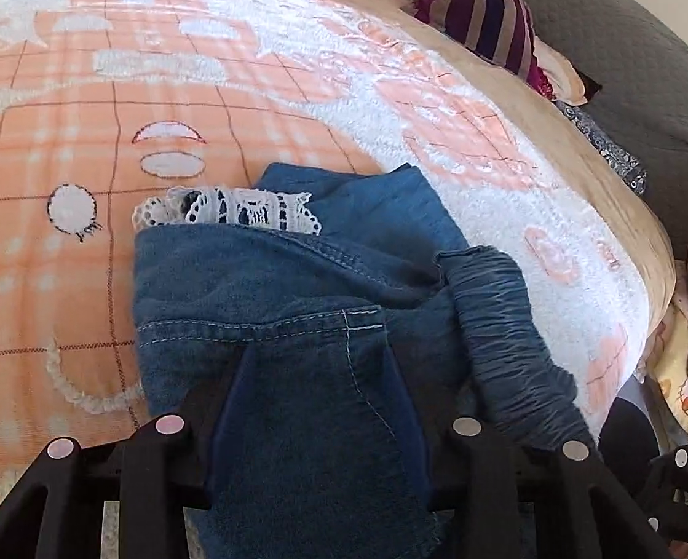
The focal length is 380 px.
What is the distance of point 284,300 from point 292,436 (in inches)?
1.75

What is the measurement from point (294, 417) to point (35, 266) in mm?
122

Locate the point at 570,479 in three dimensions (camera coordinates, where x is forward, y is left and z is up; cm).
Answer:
(5.9, -4.7, -4.1)

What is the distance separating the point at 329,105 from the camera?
0.289 m

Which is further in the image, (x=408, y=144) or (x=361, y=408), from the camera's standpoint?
(x=408, y=144)

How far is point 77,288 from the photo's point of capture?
12.5 centimetres

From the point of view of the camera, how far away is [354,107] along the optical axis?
306 mm

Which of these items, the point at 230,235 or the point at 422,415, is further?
the point at 230,235

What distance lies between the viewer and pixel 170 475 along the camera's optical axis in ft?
0.203

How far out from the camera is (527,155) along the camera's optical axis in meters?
0.442

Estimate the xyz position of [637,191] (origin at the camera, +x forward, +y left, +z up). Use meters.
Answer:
(0.896, -0.930, 0.258)

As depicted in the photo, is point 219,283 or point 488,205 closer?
point 219,283

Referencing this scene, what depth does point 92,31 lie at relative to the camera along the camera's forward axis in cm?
22.0

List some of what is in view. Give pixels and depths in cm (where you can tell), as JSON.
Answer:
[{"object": "grey cushion", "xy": [649, 64]}, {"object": "folded blue denim pants", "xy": [323, 322], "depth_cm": 12.2}, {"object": "striped pillow", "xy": [482, 9], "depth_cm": 82.0}]

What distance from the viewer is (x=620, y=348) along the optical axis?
29.7 cm

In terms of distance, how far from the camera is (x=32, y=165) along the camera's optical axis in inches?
5.46

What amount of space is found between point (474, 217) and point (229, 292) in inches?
8.69

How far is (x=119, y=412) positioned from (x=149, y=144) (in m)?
0.148
